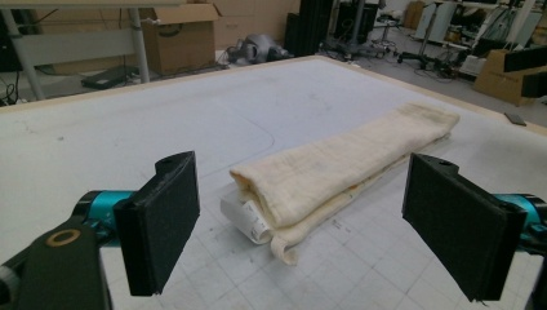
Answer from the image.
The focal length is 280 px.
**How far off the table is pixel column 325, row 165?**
0.6 inches

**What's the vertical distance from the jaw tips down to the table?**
3.7 inches

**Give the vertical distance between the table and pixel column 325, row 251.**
0.0 inches

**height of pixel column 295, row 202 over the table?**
0.7 inches

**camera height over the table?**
6.3 inches

